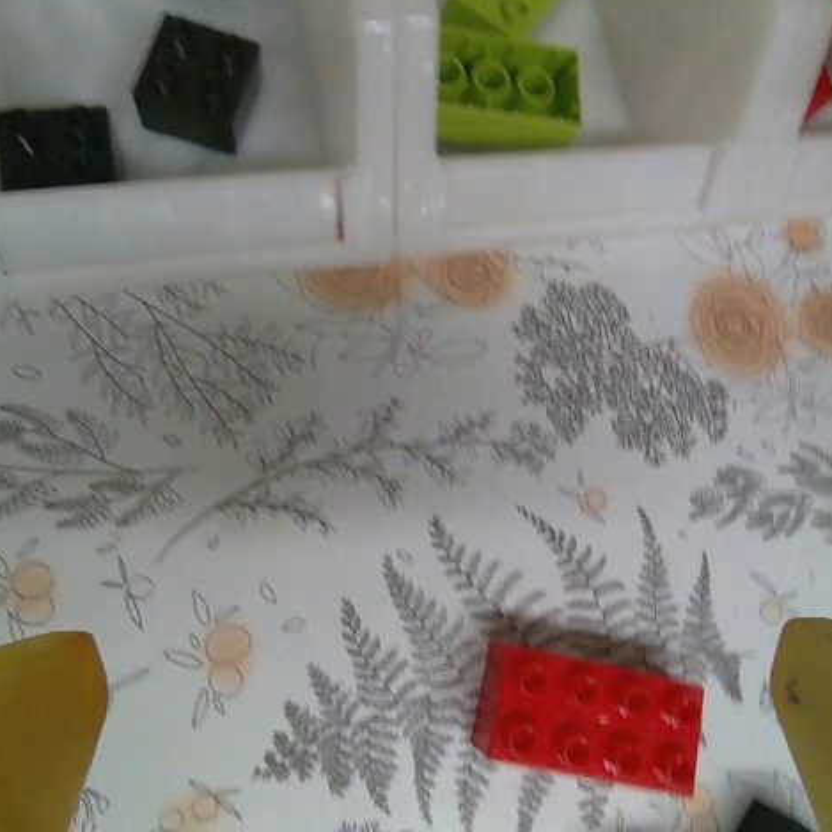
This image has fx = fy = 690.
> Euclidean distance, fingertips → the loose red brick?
126 millimeters.
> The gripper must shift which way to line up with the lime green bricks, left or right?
Right.
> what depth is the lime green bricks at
237 millimeters.
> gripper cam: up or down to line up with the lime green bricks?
Up.
